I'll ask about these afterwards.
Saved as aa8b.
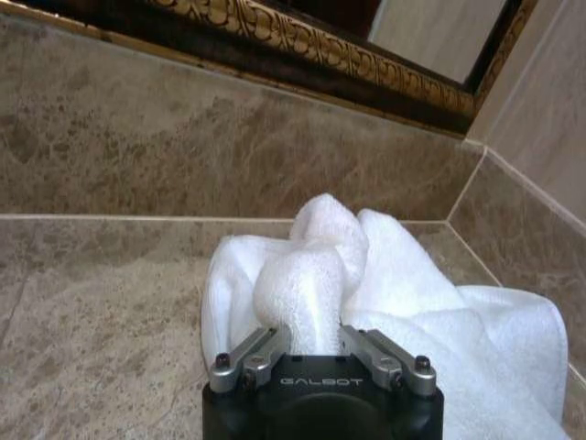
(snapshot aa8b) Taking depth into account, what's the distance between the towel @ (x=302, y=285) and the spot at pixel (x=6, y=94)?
21 centimetres
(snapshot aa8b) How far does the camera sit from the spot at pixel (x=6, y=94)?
19 centimetres
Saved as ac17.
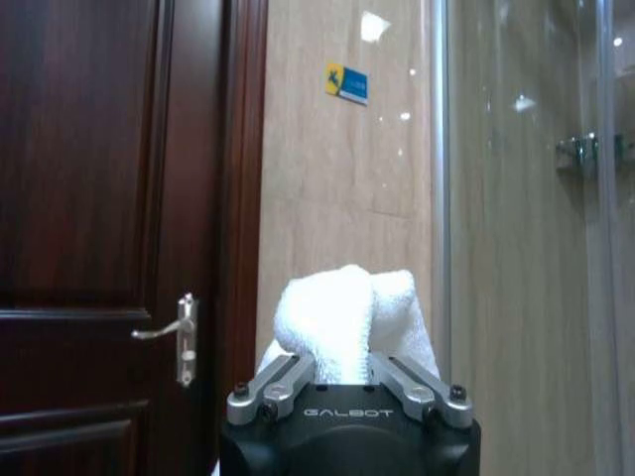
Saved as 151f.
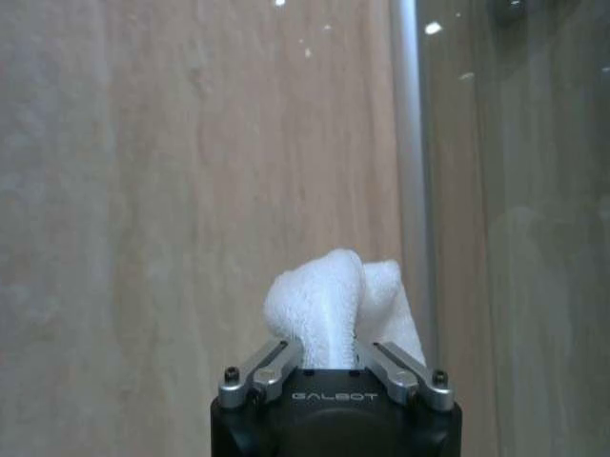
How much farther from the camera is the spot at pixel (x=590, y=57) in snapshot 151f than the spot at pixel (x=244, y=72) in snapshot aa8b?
12 centimetres
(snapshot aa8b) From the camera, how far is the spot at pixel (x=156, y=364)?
20 centimetres
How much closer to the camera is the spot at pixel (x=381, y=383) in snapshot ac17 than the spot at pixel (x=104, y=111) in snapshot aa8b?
7 centimetres
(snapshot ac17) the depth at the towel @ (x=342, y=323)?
17 centimetres
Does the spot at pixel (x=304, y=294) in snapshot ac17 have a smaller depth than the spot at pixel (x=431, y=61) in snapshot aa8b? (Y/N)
Y
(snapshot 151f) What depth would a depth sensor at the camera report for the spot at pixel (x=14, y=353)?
17 centimetres
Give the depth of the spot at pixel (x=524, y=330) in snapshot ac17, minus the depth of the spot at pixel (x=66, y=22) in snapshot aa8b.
88 centimetres
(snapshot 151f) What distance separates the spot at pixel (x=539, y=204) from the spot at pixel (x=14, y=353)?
53 centimetres
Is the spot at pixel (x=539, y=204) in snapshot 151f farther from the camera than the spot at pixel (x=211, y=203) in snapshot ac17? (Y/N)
N
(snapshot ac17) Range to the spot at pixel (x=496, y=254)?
108 centimetres
